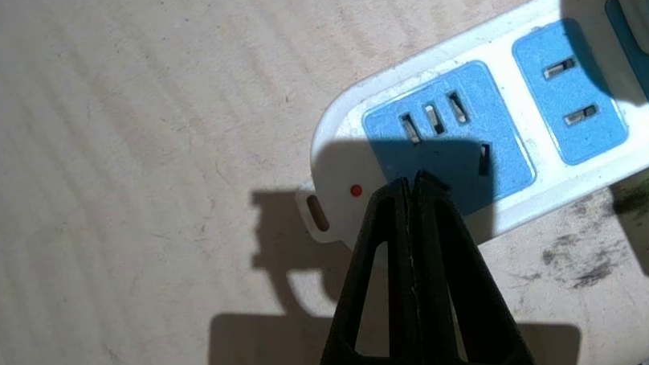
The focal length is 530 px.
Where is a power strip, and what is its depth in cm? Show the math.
Position in the image: (532, 109)
Endpoints: (511, 10), (595, 189)
Size in pixels = sqrt((595 - 511)**2 + (189 - 10)**2) = 198 px
Physical size ~ 5.1 cm
Depth = focal length * physical size / size in pixels = 530 * 5.1 / 198 = 13.7 cm
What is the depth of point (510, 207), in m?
0.14
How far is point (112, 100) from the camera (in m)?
0.18
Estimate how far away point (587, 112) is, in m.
0.13
